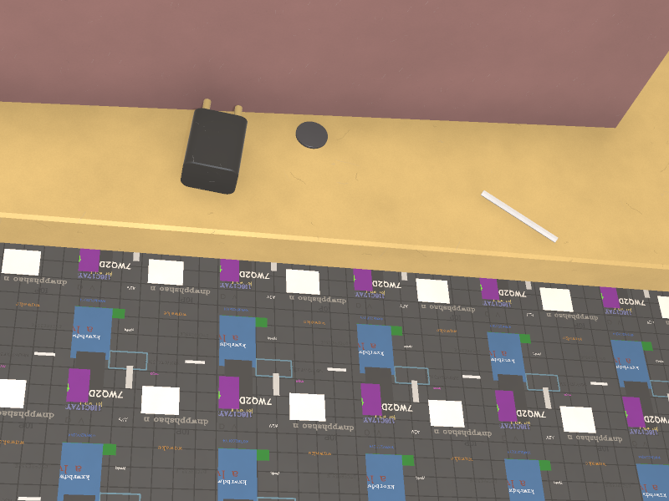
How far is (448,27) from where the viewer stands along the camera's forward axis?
2.044 ft

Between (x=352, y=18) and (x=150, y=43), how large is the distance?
11.3 centimetres

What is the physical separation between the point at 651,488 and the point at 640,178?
0.827 meters

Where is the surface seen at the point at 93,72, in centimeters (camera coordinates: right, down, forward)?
(-13.8, -10.2, 61.9)

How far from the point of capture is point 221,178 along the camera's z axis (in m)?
0.617

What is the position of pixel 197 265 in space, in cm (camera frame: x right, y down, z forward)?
(-18.3, 2.0, 145.2)

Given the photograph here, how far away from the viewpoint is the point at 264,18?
1.963ft

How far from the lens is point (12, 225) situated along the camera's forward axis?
59.9 centimetres

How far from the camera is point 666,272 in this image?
2.224 ft

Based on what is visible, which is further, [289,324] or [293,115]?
[289,324]

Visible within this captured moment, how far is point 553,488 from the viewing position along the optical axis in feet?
4.559

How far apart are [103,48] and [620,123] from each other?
1.140 ft

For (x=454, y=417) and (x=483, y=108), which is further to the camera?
(x=454, y=417)

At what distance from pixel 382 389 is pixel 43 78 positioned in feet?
2.863

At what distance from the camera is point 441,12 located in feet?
2.004

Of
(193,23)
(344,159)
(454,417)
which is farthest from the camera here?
(454,417)

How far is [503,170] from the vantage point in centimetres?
68.6
